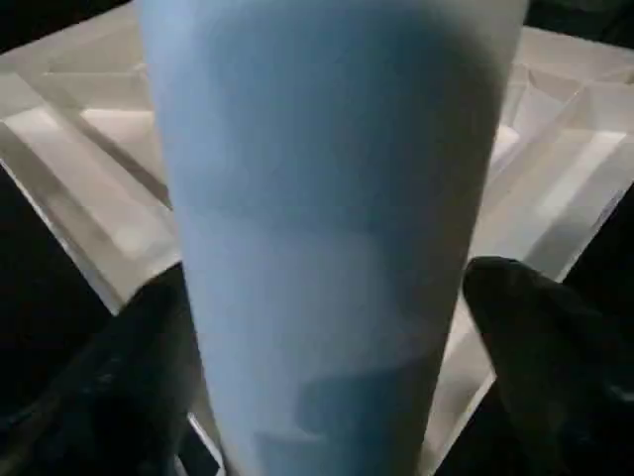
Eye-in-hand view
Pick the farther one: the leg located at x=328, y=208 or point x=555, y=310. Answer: Point x=555, y=310.
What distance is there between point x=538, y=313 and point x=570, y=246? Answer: Around 175 mm.
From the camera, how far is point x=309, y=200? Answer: Around 47 mm.
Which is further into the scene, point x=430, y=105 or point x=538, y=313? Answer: Point x=538, y=313.
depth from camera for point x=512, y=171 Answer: Around 243 mm.
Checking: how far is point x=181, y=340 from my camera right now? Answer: Around 76 mm.
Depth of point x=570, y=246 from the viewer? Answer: Around 217 mm.
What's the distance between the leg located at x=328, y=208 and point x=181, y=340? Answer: Around 46 mm.
